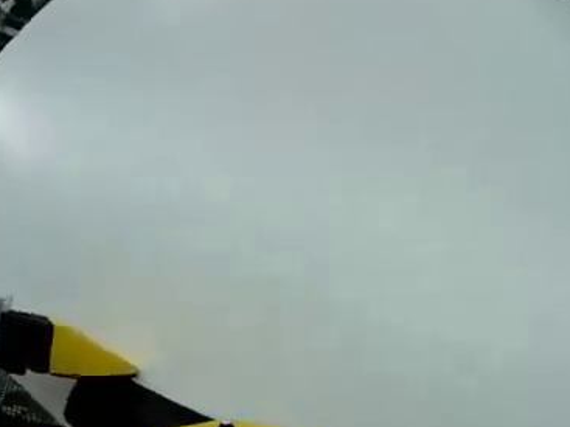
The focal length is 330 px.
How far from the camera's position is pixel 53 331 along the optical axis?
0.094 metres

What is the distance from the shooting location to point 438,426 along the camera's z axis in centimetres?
10.3

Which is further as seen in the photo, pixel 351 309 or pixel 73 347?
pixel 351 309

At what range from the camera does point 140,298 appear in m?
0.147

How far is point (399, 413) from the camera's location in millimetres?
108

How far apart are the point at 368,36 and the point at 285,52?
6.3 centimetres

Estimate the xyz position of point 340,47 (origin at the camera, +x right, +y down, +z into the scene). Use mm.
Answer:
(43, -117, 207)

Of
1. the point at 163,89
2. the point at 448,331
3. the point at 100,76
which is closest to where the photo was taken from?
the point at 448,331

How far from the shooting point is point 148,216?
16.8 centimetres

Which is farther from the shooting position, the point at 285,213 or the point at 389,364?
the point at 285,213

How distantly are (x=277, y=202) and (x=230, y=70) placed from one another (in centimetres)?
11.4

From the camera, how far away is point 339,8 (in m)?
0.234

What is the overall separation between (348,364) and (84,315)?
0.139m

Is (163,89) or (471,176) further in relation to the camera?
(163,89)

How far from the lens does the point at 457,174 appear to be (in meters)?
0.152

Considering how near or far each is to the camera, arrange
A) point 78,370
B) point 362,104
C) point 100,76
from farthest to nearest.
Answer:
point 100,76 > point 362,104 > point 78,370

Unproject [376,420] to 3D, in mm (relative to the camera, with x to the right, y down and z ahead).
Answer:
(41, 79, 109)

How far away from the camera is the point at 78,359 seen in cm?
10.1

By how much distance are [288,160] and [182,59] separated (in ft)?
0.458

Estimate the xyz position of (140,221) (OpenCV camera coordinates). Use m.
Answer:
(-0.079, 0.002, 0.168)

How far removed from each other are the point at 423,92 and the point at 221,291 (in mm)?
164

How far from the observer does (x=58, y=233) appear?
17.7 centimetres

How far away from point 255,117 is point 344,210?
7.8cm
